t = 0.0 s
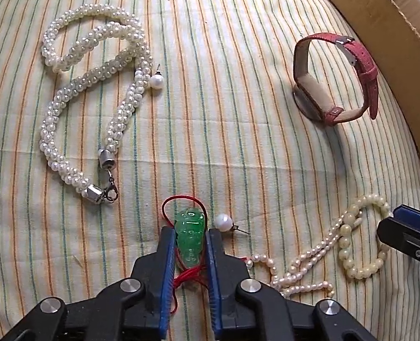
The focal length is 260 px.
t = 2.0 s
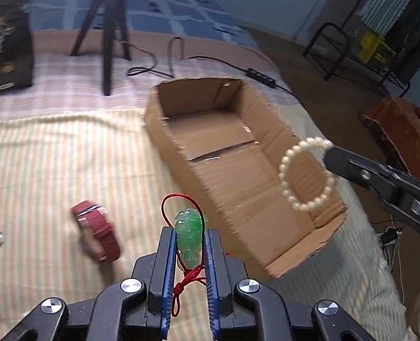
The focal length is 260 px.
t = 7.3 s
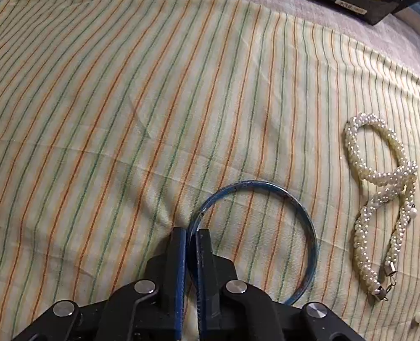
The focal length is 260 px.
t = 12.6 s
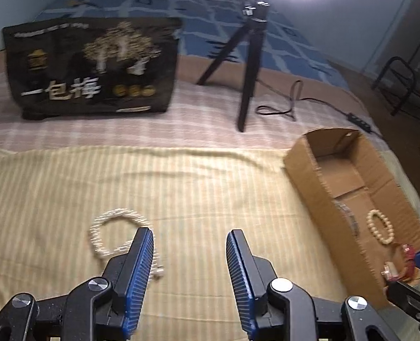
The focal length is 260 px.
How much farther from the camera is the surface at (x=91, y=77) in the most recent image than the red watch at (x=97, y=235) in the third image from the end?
4.5 inches

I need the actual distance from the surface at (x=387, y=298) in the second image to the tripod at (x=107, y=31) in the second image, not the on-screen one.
24.3 inches

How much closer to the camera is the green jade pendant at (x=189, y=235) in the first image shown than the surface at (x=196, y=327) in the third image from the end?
4.1 inches

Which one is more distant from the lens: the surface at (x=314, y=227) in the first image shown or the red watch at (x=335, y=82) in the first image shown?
The red watch at (x=335, y=82) in the first image shown

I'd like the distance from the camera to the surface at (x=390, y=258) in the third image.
5.3 inches

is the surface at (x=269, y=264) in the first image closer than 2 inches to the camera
No

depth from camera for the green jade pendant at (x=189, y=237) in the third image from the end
4.7 inches

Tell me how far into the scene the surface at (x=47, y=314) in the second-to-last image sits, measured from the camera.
2.1 inches

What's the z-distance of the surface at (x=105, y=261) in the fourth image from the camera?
9.2 inches

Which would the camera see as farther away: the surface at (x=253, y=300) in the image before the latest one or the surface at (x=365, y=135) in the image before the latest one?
The surface at (x=365, y=135) in the image before the latest one

